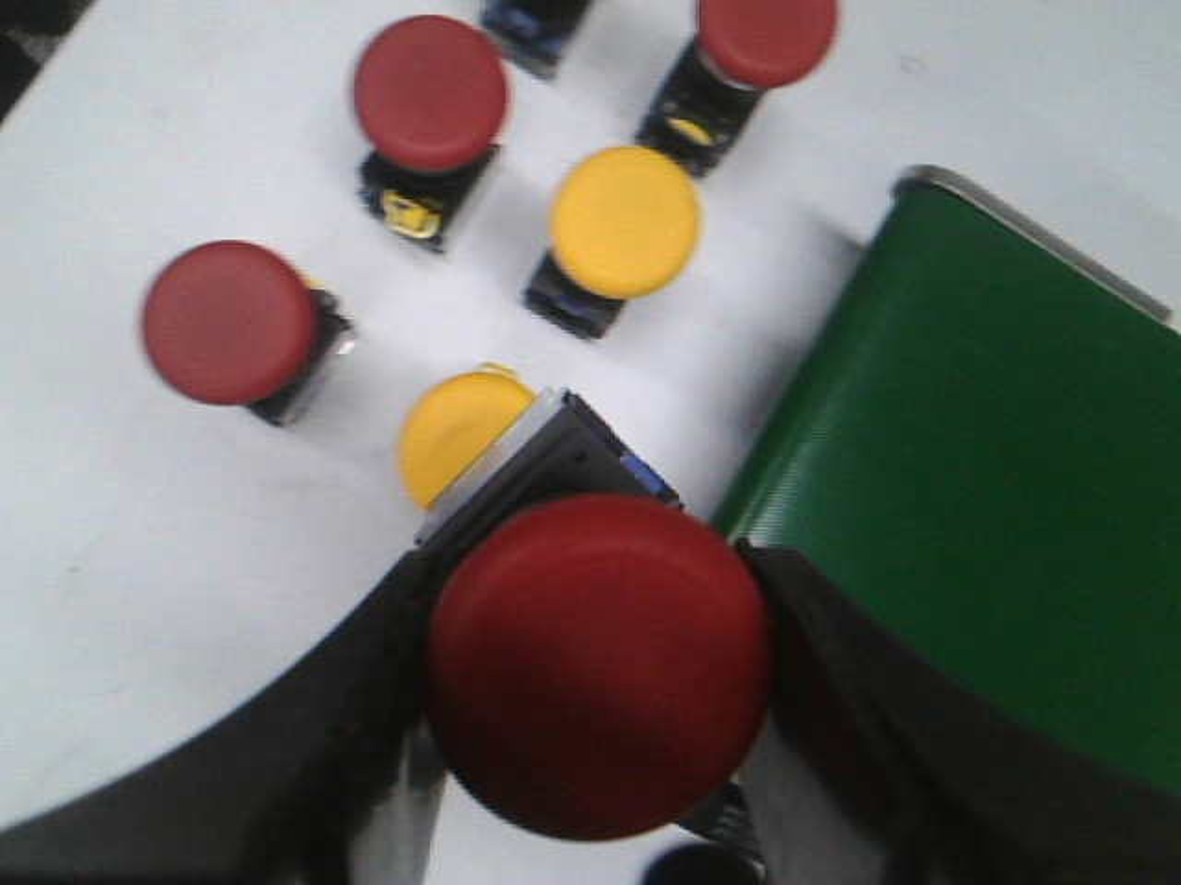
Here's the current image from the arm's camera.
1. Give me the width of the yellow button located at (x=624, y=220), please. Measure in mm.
36
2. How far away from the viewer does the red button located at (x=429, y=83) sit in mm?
216
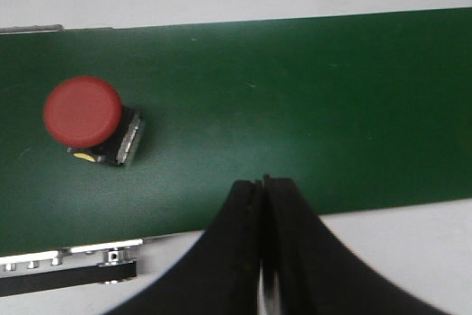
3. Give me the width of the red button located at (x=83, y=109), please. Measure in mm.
41
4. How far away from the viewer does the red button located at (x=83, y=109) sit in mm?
247
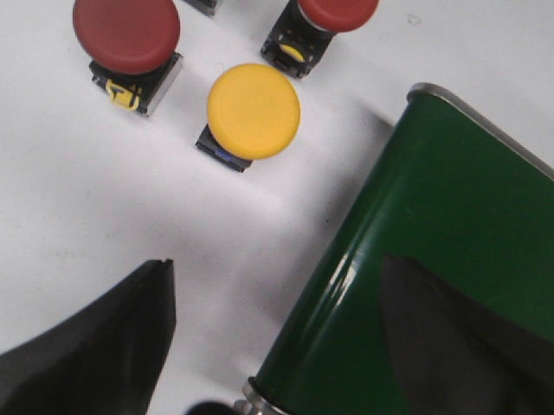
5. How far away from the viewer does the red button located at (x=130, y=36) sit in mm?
159
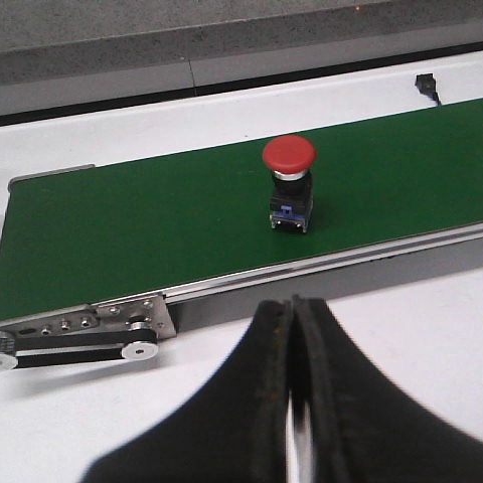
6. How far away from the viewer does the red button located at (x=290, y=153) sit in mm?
346
